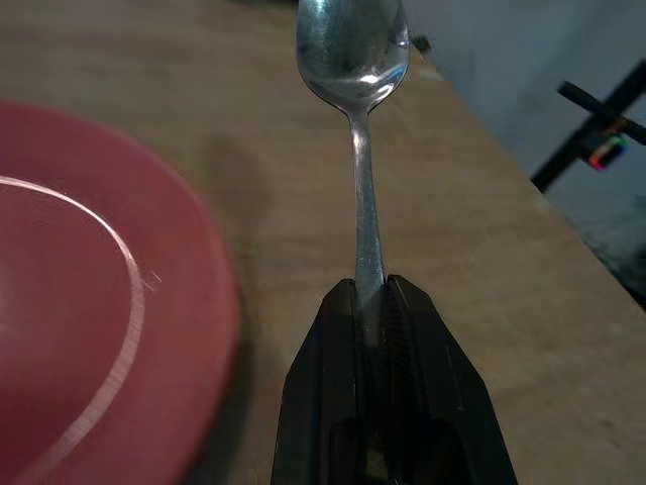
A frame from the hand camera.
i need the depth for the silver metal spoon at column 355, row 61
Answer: around 0.15m
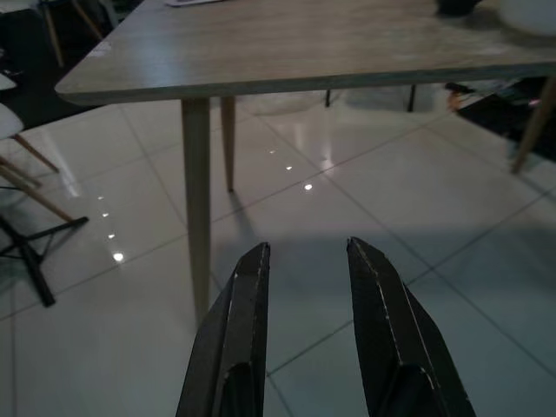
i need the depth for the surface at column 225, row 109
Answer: around 0.95m
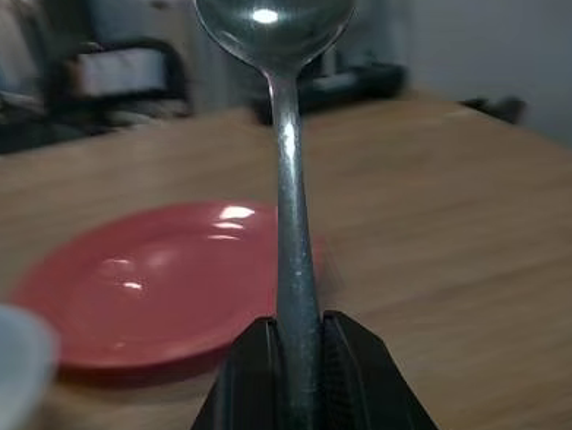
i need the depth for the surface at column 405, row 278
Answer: around 0.33m
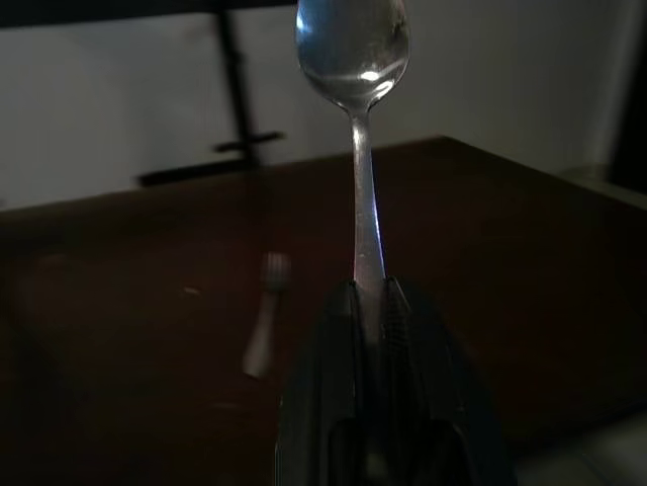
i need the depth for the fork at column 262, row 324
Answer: around 0.34m
